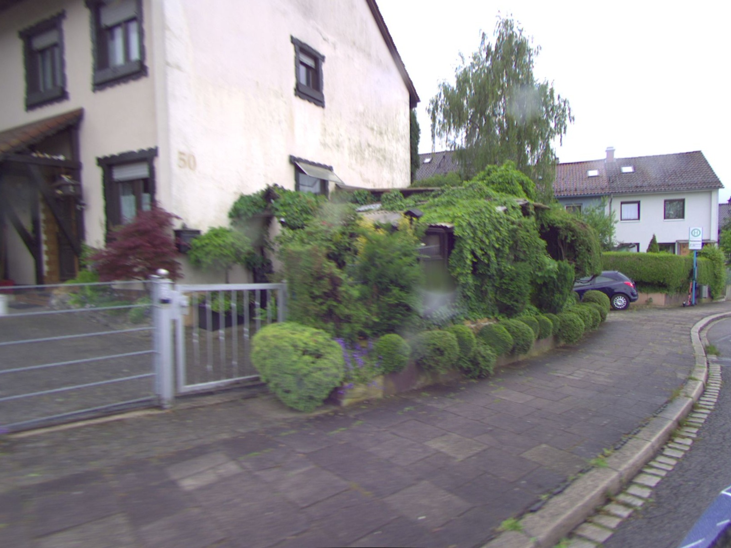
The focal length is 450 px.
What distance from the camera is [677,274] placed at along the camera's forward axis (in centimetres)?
1767

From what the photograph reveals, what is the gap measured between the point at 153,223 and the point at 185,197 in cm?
76

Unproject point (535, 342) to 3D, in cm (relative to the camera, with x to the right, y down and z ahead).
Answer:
(276, 107, 730)

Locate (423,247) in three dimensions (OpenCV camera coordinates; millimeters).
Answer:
(794, -347, 6175)

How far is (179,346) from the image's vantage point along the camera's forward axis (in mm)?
6391

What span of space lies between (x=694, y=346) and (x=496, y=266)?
4665 mm

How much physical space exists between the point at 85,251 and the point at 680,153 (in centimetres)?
3744

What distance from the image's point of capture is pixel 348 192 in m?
10.9

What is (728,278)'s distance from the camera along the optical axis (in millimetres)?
22196

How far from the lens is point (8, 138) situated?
333 inches

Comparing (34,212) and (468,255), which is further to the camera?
(34,212)

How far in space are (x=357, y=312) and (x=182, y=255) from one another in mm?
3805

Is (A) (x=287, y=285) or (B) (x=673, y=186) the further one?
(B) (x=673, y=186)

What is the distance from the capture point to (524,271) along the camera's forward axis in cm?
699

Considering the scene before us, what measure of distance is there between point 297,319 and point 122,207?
5481 millimetres

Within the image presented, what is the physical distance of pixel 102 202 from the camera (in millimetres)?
8367

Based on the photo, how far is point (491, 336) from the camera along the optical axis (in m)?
6.11

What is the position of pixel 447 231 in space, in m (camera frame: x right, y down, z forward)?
(1.19, -0.59, 6.48)

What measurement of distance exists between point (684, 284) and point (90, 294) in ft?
69.9

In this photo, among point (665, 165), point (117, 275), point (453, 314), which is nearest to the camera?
point (453, 314)

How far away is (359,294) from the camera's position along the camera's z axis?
5.24 metres

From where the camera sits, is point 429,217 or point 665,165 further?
point 665,165

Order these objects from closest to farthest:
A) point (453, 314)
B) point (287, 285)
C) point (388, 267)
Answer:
1. point (287, 285)
2. point (388, 267)
3. point (453, 314)
